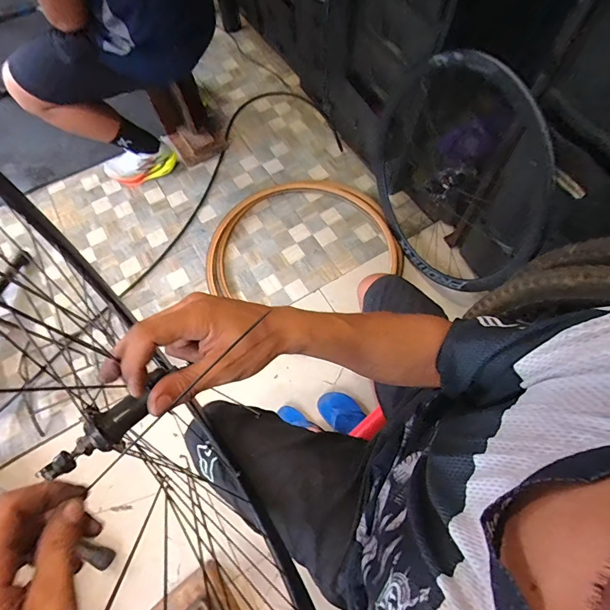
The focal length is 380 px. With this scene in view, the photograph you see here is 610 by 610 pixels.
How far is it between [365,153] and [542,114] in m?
0.777

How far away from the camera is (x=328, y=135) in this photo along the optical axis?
1505 millimetres

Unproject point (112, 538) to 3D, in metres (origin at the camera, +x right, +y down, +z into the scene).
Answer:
(-0.518, 0.629, 1.026)

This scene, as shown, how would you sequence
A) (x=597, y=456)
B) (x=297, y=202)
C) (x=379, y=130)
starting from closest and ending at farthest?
(x=597, y=456), (x=379, y=130), (x=297, y=202)

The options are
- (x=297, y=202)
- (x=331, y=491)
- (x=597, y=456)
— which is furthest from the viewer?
(x=297, y=202)

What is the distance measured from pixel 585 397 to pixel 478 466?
81mm

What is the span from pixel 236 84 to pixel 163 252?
2.954 ft

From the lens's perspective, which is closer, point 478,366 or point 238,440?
point 478,366

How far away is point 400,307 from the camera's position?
2.644 feet

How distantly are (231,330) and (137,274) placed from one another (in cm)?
118.4

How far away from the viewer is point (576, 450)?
21.7 cm

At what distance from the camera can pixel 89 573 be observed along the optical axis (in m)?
0.962

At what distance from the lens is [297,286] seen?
128.8 centimetres

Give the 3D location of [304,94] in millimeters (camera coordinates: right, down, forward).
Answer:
(-1, -898, 1629)

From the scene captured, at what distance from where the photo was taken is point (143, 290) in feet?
4.357

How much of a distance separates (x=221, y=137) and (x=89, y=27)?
616mm

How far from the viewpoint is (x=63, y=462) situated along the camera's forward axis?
313 mm

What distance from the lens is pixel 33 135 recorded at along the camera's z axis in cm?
151.7

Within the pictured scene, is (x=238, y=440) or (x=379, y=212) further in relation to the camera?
(x=379, y=212)

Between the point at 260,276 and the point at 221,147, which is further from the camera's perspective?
the point at 221,147

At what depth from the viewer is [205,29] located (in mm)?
1186

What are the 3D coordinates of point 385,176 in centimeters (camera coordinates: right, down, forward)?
(27.6, -44.2, 130.9)

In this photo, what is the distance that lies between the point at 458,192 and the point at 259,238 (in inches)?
26.89
